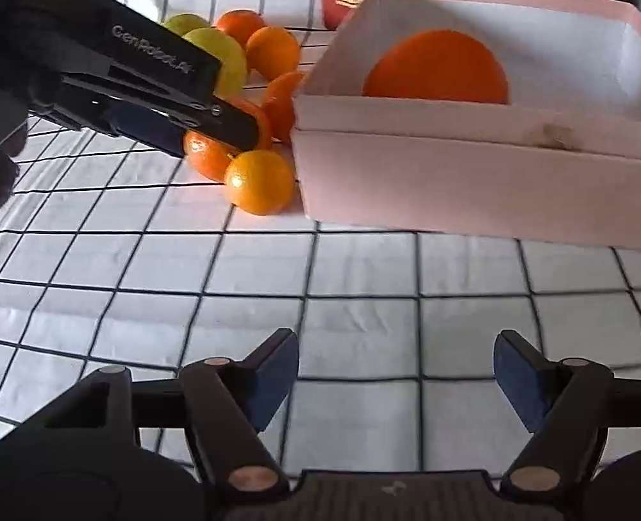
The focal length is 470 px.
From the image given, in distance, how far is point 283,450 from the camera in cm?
15.8

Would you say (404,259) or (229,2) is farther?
(229,2)

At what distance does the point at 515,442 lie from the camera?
146mm

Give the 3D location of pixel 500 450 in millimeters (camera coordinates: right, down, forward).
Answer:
(58, 66, 145)

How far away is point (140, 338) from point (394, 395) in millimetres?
111

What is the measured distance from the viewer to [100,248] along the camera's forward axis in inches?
9.54

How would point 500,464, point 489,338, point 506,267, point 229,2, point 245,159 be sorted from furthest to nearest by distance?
point 229,2, point 245,159, point 506,267, point 489,338, point 500,464

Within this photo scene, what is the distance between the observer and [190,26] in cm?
32.2

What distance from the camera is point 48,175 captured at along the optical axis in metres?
0.30

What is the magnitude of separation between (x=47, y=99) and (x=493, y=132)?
17.1cm

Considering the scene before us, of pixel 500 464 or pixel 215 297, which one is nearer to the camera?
pixel 500 464

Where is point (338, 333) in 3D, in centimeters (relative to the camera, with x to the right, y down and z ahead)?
(0.7, 2.9, 18.9)

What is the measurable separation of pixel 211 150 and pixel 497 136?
144 mm

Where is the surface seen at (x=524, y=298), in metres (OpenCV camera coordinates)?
(0.084, 0.017, 0.186)

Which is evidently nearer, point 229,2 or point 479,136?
point 479,136

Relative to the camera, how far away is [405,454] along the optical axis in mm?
151

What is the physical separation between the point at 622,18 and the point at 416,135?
0.763 feet

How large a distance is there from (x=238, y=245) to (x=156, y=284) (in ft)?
0.15

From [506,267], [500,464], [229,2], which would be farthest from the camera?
[229,2]

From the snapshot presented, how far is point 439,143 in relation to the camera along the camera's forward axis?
187mm

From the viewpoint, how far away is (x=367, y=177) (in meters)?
0.21

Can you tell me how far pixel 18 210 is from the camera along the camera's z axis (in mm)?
280

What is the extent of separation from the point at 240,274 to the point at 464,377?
0.11m
